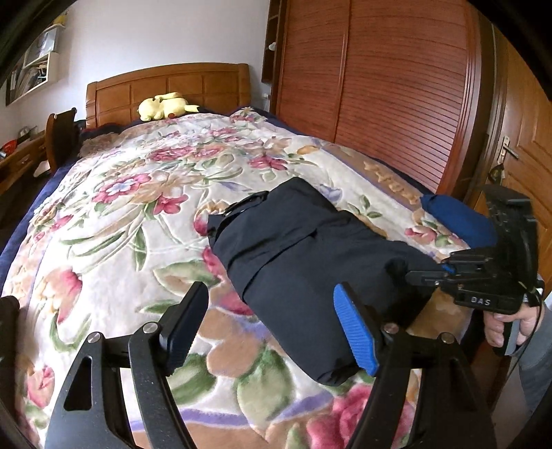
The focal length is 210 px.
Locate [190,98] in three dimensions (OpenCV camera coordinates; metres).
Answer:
(-0.634, -1.062, 1.371)

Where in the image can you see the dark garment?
[311,256]

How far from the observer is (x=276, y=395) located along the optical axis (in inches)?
7.16

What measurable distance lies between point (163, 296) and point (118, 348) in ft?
0.80

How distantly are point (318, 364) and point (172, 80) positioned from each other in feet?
6.15

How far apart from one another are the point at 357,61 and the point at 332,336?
3.721ft

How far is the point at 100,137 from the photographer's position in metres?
0.97

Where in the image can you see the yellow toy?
[166,105]

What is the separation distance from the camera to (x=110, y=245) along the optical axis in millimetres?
345

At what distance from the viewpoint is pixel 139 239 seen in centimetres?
37.2

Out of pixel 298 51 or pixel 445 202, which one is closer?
pixel 445 202

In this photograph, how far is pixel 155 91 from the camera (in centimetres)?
120.6

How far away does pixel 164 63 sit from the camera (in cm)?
115.2

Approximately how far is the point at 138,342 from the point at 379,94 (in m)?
1.06

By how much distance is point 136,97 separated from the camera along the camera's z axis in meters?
1.15

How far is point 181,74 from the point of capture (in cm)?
124.0

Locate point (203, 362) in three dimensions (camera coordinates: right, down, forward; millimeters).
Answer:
(-79, 154, 210)

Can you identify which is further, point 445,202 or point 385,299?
point 445,202

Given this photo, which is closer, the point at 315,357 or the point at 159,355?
the point at 159,355

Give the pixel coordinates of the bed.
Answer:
(114, 214)
